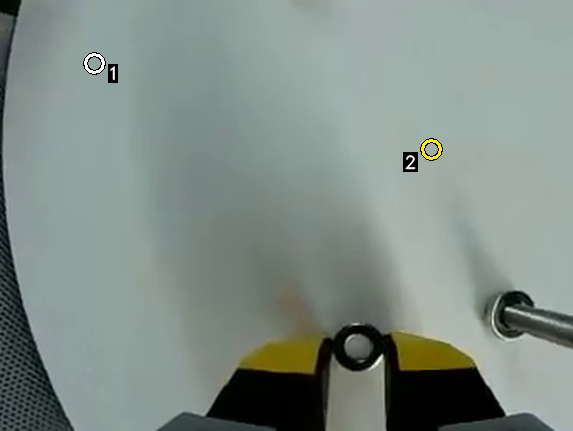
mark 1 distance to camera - 16.0 cm
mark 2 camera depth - 13.0 cm
